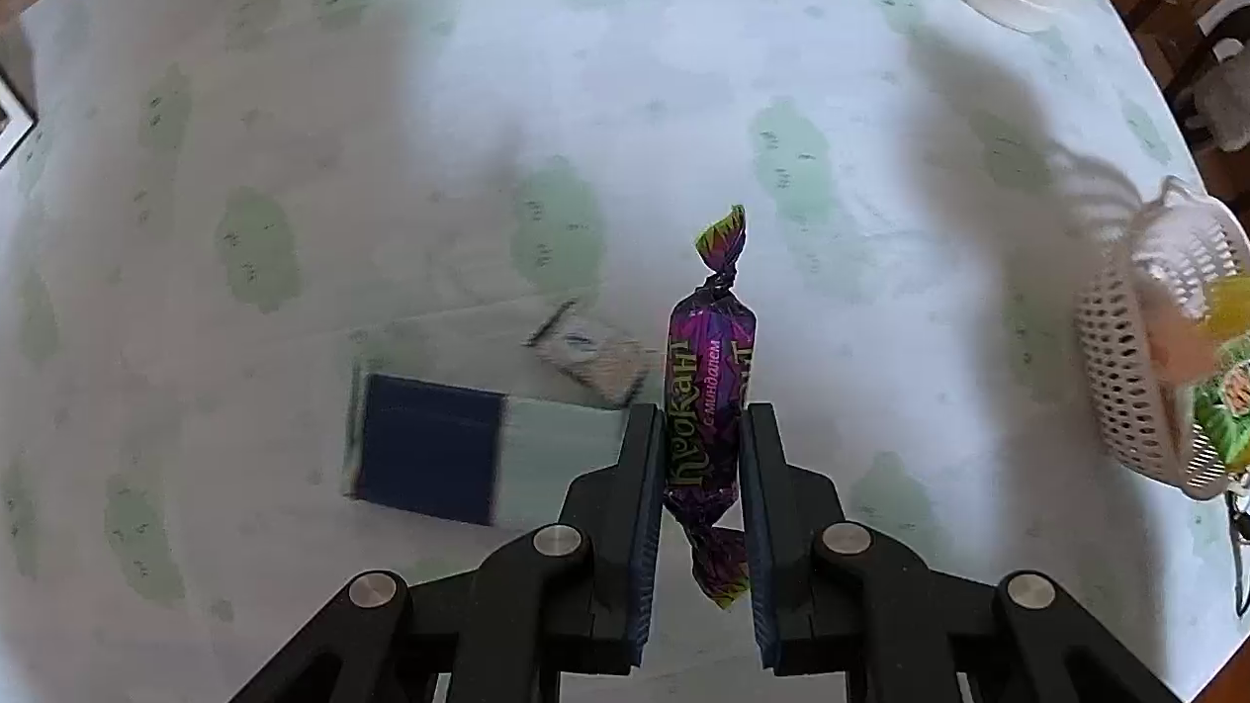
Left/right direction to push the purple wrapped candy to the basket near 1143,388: right.
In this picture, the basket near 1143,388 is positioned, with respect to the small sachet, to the right.
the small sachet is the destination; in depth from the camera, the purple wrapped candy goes farther
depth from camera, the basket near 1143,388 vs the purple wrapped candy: farther
